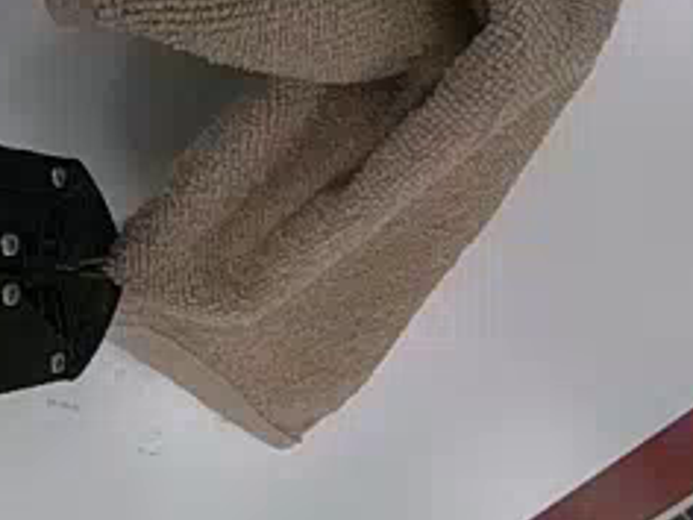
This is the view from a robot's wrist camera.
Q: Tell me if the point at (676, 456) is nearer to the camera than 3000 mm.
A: yes
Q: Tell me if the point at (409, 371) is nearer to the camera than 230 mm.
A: no
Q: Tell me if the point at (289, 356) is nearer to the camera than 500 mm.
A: yes
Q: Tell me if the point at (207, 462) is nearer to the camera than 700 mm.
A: yes
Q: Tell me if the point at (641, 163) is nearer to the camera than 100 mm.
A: no
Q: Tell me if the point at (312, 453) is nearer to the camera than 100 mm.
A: no
